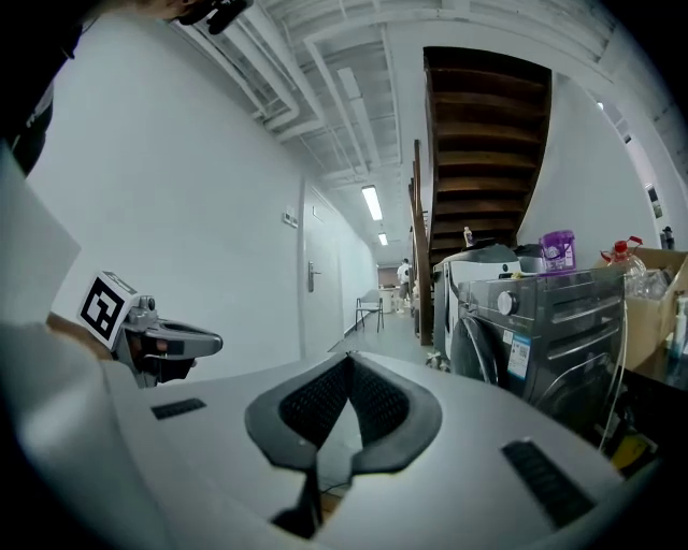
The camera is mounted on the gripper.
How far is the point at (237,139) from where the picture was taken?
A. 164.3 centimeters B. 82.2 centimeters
B. 82.2 centimeters
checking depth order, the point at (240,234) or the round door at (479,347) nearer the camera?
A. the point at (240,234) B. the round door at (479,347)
B. the round door at (479,347)
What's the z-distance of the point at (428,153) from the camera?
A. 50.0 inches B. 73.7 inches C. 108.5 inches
A. 50.0 inches
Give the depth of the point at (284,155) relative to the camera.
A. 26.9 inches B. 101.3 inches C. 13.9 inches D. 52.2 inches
D. 52.2 inches
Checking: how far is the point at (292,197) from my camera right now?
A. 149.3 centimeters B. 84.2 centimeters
A. 149.3 centimeters
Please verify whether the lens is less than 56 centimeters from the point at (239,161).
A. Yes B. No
B. No
